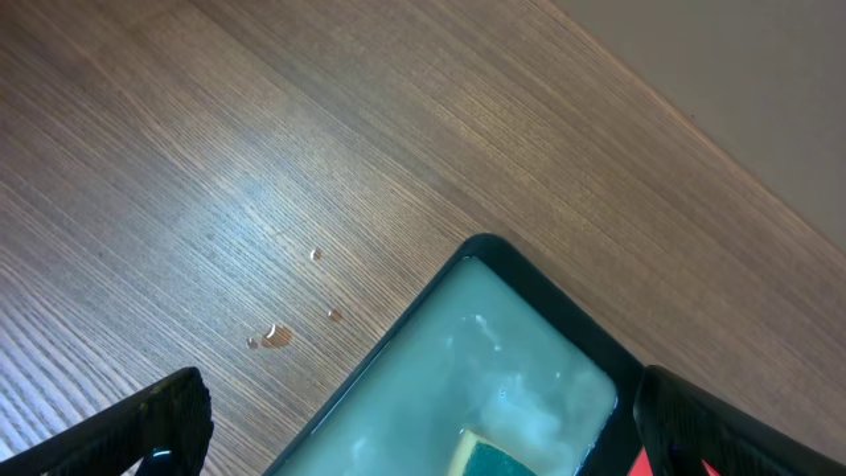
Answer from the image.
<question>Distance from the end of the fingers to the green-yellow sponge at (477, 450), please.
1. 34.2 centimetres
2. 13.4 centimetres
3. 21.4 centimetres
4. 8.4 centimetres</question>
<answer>3. 21.4 centimetres</answer>
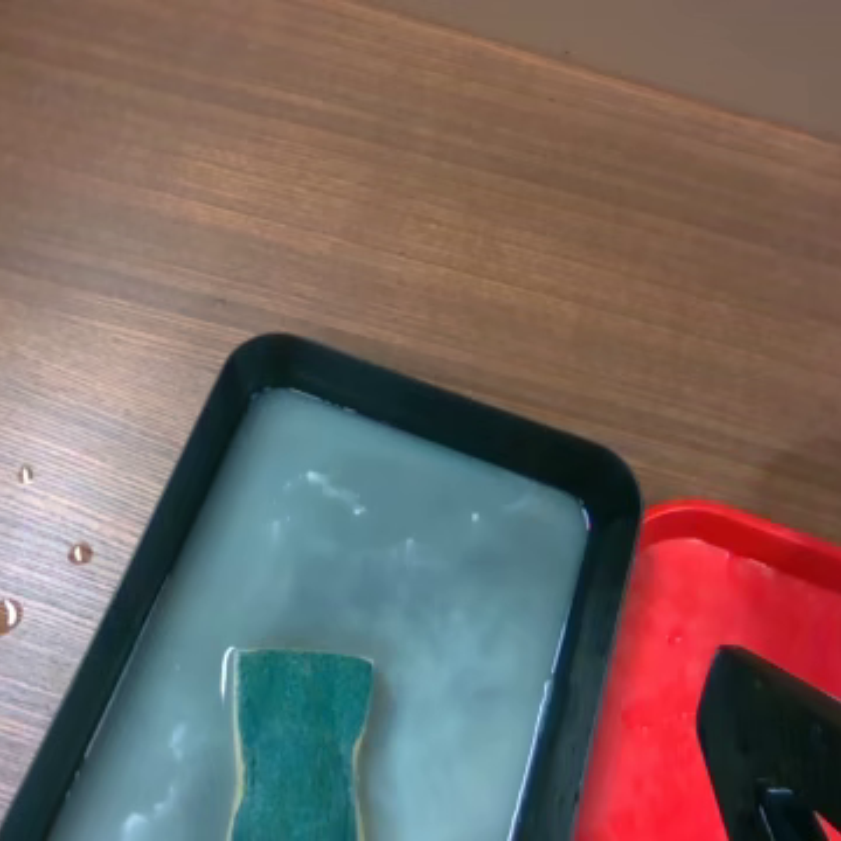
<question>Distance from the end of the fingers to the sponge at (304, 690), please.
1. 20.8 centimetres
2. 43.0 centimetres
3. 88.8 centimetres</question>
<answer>1. 20.8 centimetres</answer>
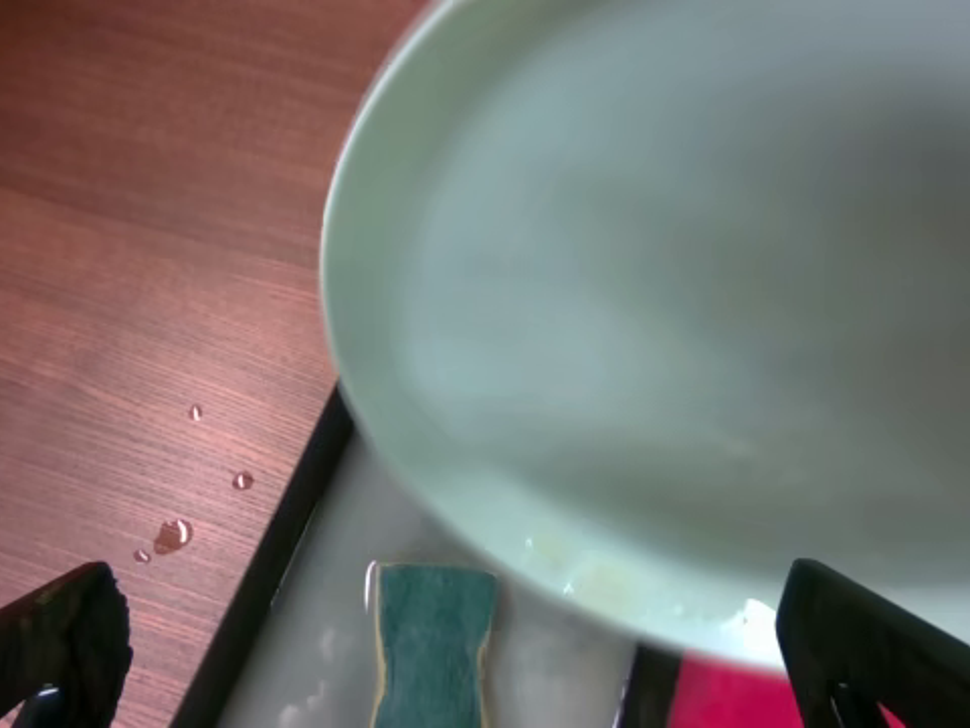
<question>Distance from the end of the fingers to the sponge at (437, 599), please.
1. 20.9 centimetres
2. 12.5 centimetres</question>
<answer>1. 20.9 centimetres</answer>
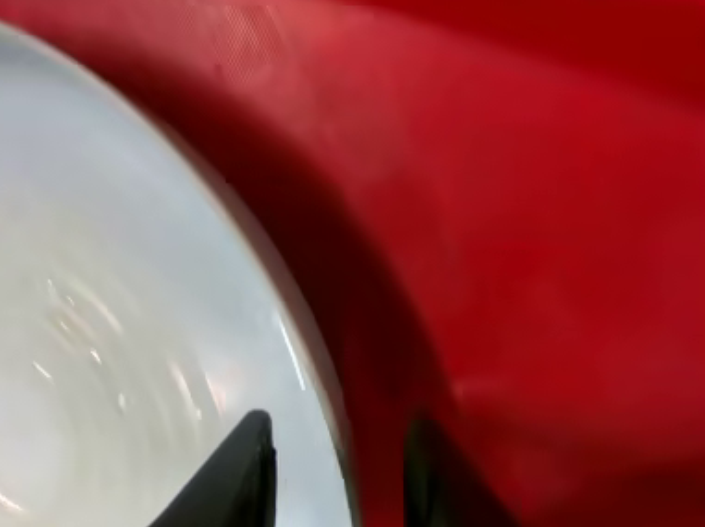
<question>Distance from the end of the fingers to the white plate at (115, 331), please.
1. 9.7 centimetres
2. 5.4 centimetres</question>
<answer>2. 5.4 centimetres</answer>
